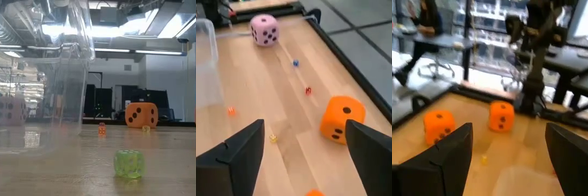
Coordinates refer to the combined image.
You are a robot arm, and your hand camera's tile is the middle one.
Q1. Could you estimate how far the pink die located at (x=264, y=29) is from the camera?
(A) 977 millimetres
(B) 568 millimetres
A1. B

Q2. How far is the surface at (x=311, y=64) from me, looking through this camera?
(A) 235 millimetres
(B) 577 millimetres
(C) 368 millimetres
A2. B

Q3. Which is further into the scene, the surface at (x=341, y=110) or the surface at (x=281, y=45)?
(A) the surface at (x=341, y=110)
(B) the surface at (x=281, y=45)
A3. B

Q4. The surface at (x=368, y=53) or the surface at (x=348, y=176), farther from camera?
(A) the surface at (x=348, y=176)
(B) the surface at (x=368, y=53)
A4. B

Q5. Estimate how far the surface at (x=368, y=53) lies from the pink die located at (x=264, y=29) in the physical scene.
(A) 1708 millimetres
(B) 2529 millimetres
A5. A

